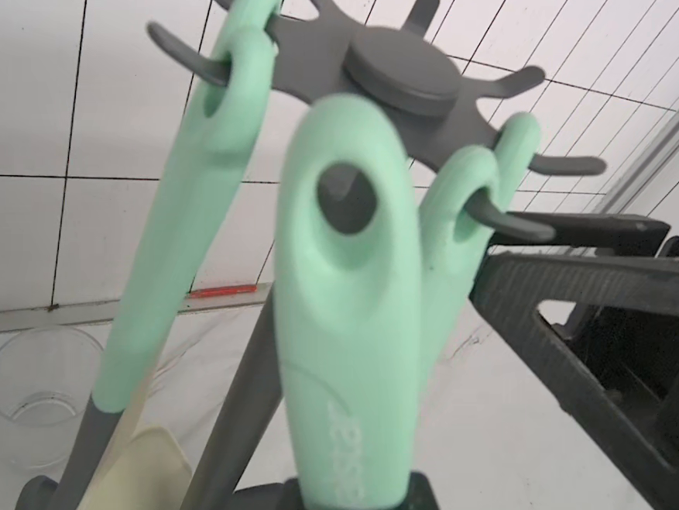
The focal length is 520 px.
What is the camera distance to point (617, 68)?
601 mm

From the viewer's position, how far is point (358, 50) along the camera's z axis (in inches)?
4.10

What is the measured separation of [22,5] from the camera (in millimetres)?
330

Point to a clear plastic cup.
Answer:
[42, 378]

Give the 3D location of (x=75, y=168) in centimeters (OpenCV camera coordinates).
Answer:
(-21.7, -6.8, 43.1)

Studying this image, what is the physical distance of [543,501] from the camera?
569mm

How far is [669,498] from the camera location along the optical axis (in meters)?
0.132

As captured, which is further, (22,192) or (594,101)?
(594,101)

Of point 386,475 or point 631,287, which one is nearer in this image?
point 386,475

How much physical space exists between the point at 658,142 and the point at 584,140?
156mm

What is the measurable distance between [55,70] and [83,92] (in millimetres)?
24

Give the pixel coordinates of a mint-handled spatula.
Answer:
(344,346)

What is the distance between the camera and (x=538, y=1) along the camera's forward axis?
0.478 metres

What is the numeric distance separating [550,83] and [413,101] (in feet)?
1.784

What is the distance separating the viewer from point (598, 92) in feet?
2.032

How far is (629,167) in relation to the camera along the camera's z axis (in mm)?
780

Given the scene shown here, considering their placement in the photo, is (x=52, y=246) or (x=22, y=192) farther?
(x=52, y=246)

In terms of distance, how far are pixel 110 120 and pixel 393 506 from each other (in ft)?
1.337

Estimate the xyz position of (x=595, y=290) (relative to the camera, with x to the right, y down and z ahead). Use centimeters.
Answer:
(6.5, 0.8, 13.2)
